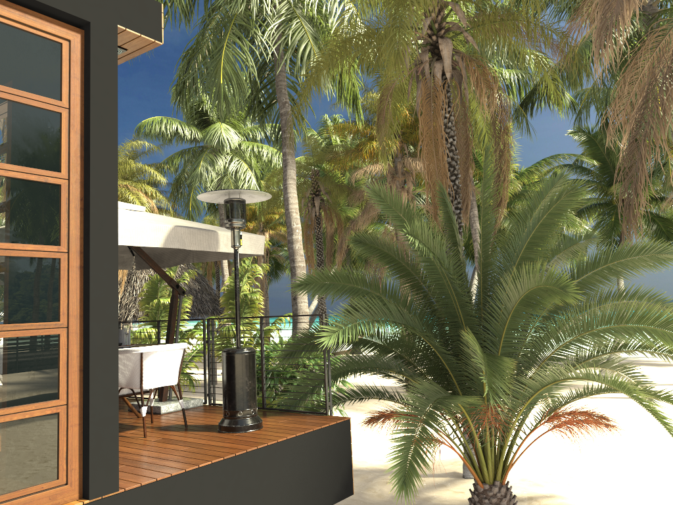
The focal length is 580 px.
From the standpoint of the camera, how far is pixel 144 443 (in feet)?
15.9

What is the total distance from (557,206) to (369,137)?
52.5 feet

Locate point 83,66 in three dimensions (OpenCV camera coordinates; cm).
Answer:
(-162, -112, 373)

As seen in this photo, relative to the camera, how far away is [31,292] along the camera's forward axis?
3339mm

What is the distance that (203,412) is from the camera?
6220 millimetres

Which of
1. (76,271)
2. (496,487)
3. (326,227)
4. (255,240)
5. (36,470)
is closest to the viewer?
(36,470)

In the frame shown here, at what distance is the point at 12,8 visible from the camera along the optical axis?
3396mm

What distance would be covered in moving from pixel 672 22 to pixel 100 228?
18496mm

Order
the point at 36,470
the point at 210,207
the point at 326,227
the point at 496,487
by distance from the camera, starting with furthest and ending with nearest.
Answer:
the point at 210,207 > the point at 326,227 > the point at 496,487 > the point at 36,470

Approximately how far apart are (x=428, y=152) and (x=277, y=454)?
19.0 feet

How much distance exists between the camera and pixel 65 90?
363 cm

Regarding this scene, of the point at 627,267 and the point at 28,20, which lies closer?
the point at 28,20

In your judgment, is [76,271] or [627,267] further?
[627,267]

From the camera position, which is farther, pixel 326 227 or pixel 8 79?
pixel 326 227

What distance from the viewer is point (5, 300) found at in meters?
3.22

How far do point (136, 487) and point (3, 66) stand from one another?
2.65 metres

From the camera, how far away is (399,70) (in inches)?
314

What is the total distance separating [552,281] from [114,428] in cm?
383

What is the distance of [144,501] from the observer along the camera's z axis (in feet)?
12.1

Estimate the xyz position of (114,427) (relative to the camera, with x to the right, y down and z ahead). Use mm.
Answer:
(-1363, 1137, 3571)

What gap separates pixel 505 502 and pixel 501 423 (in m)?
0.98

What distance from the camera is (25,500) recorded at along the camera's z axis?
3179 millimetres

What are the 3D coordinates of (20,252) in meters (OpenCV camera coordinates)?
(-1.79, 0.06, 3.30)
